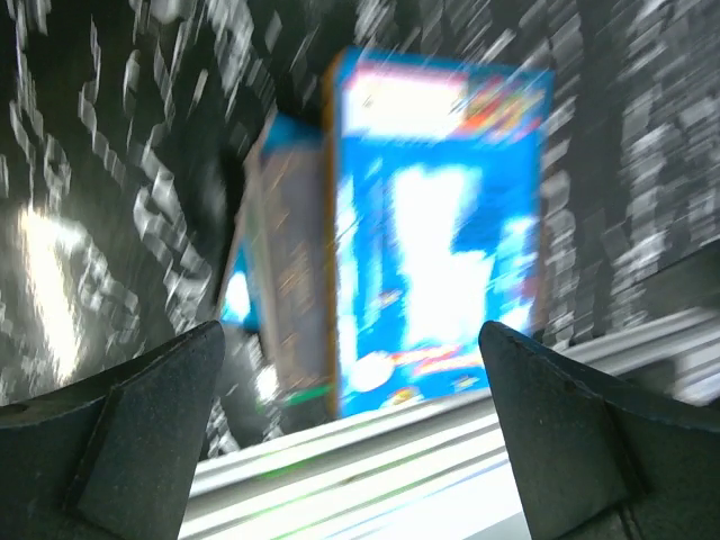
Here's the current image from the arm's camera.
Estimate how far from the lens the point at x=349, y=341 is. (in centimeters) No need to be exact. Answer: 25 centimeters
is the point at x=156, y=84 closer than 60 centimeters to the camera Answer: yes
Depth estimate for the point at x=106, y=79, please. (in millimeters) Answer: 253 millimeters
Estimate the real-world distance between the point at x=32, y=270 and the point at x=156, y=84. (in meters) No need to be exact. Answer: 0.13 meters
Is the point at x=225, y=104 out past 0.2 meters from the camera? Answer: yes
